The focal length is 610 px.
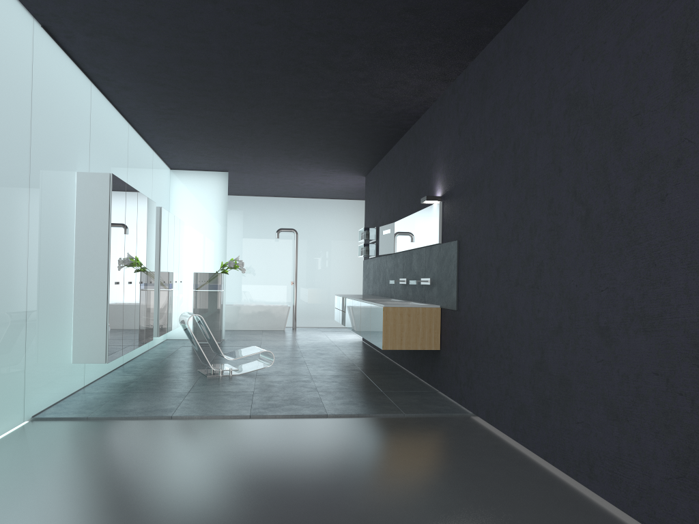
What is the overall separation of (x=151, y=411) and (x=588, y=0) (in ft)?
17.4

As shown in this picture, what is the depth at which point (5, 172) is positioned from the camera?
513cm

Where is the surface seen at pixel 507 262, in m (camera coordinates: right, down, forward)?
(1.44, -0.12, 5.50)

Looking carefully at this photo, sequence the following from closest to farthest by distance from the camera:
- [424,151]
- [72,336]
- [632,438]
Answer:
[632,438]
[72,336]
[424,151]

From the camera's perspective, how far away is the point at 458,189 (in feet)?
22.9

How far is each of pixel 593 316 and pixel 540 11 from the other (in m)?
2.58

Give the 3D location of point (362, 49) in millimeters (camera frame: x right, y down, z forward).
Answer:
(139, -2355, 6311)

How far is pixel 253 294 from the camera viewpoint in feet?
57.2

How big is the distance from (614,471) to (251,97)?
20.8ft

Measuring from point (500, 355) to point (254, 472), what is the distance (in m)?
2.53

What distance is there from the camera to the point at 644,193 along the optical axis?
11.5 feet

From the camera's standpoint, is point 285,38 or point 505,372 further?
point 285,38

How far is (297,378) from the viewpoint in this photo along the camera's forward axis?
843 centimetres

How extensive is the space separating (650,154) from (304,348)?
9.39 metres

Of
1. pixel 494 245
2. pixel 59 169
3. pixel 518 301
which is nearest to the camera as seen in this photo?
pixel 518 301

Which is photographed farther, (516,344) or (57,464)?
(516,344)

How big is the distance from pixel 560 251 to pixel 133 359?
7.69 m

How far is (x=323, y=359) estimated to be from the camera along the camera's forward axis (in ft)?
34.3

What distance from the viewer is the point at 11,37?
5.21 metres

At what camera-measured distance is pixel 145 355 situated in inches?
416

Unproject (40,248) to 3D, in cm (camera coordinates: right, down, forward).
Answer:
(-304, -27, 595)

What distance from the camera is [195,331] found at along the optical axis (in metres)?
12.7

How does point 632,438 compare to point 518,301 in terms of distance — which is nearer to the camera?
point 632,438
